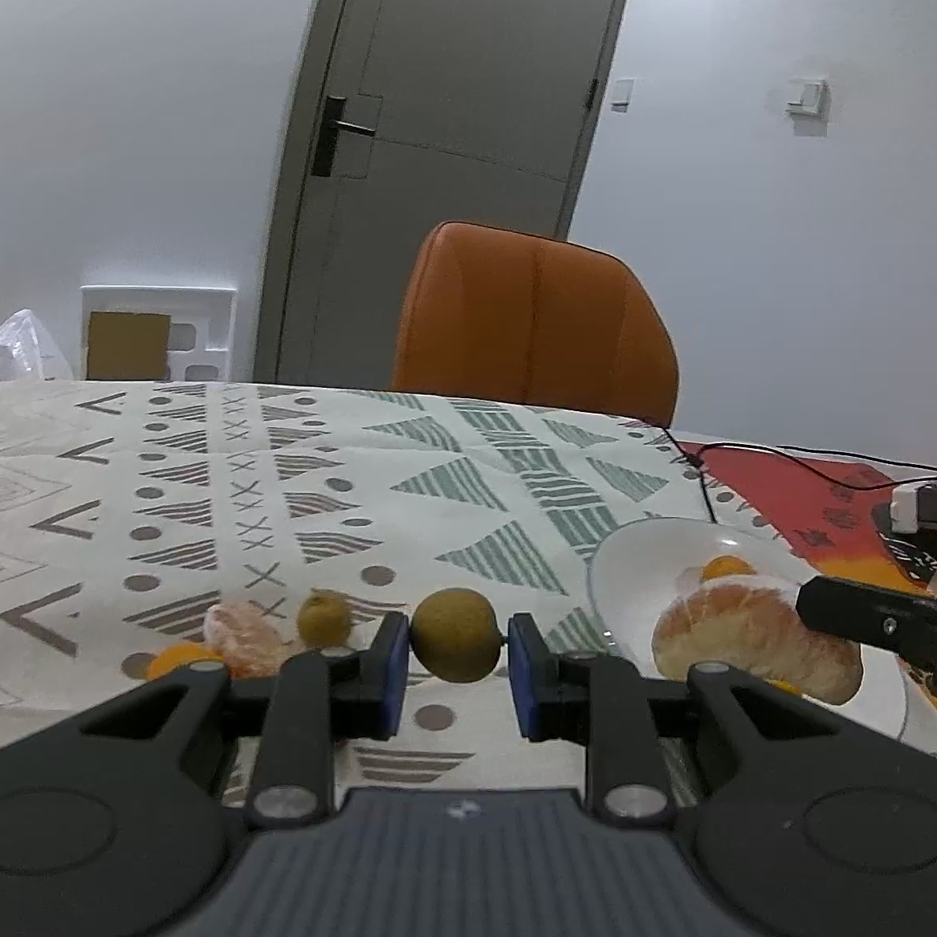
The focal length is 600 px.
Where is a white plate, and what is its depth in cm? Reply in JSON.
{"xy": [638, 564], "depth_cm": 34.3}
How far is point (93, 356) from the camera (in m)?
1.43
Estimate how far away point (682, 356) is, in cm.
132.0
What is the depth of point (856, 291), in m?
0.86
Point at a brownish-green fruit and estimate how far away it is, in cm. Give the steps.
Position in the image: (456, 639)
Edges: (456, 588), (456, 682)
Apparent span = 682 − 588 = 94 px
Real span ≈ 2.3 cm
Depth = focal length × real span ÷ apparent span = 600 × 2.3 ÷ 94 = 14.7 cm
